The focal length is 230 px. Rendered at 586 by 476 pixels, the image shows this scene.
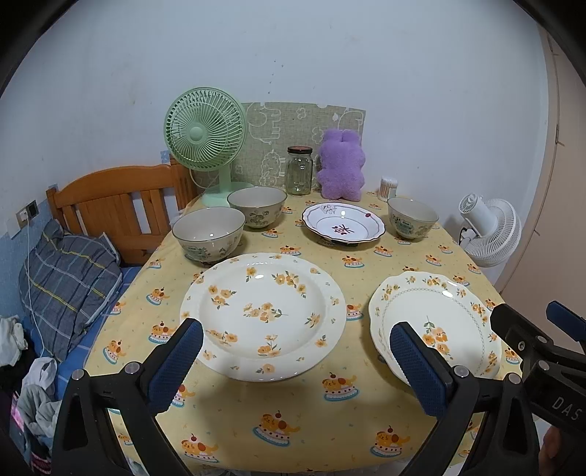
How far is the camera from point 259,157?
0.673 m

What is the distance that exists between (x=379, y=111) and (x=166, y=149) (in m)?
0.724

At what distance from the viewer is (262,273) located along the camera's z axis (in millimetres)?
335

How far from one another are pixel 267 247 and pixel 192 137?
12.27 inches

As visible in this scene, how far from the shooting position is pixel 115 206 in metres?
0.700

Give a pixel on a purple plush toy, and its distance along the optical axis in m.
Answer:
(340, 164), 0.592 m

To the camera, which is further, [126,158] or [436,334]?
[126,158]

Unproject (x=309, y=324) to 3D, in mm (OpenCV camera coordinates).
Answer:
(17, 85, 268)

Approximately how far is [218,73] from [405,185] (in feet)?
2.441

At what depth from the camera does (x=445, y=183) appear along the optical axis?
706 mm

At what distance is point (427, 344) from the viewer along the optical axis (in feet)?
0.801

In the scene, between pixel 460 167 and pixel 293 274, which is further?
pixel 460 167

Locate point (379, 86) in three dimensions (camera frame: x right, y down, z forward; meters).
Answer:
(0.266, -0.534, 0.526)

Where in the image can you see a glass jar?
[299, 170]

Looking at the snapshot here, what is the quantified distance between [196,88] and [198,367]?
537 mm

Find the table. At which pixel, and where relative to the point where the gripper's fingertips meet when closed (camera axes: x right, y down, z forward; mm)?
(329, 432), offset (33, 137, 38)

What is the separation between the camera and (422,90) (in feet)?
1.684

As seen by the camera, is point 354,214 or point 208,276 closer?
point 208,276

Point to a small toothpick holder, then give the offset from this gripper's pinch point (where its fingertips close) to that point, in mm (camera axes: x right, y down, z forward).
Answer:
[388,186], offset (288, -248, 501)

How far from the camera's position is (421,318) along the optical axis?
28.2cm

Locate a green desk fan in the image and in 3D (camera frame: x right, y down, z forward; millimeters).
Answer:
[204, 135], at (-204, -268, 423)

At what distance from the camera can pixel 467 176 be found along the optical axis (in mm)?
679
